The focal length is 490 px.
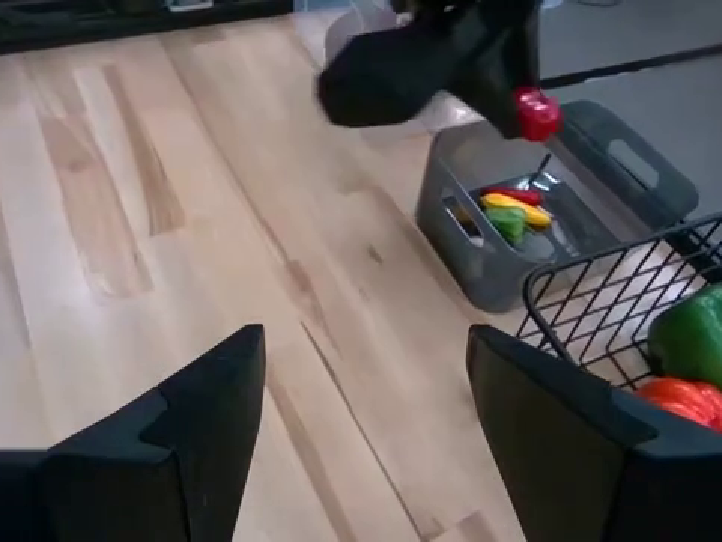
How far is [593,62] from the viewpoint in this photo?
244.6 cm

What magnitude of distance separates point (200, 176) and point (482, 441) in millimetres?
314

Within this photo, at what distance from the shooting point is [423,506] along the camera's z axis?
1.008 ft

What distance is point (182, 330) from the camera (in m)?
0.343

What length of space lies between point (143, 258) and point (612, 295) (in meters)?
0.392

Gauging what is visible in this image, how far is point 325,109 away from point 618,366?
1.012 ft

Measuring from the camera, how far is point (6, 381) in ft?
0.983

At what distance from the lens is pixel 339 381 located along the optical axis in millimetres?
343

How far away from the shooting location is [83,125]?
43.8cm

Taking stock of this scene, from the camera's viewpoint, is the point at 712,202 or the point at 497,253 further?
the point at 712,202

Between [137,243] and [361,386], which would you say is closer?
[361,386]

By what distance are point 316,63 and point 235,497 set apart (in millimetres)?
548

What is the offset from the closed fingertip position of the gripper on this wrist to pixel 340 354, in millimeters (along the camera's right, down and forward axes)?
(-19, 43, 246)

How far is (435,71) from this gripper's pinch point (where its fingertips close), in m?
0.156

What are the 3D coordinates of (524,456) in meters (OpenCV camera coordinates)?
(0.028, 0.032, 0.086)

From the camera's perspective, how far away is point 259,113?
1.608 ft

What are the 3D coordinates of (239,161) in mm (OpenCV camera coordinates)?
(-112, -101, 446)

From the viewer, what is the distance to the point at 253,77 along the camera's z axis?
0.522 meters

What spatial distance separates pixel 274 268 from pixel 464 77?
0.669 feet

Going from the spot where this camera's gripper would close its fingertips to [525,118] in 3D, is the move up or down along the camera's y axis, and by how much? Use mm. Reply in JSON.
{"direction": "up", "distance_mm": 106}

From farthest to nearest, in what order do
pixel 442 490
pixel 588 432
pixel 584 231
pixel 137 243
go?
pixel 584 231 > pixel 137 243 > pixel 442 490 > pixel 588 432

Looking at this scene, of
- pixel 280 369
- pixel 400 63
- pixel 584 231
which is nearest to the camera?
pixel 400 63

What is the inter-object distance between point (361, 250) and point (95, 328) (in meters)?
0.211

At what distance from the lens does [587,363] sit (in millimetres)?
389

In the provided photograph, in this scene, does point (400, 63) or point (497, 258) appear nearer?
point (400, 63)

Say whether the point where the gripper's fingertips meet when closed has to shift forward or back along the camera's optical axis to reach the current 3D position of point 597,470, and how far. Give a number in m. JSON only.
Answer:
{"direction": "back", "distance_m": 0.042}

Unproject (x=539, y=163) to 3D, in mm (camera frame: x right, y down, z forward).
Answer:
(177, -107, 497)
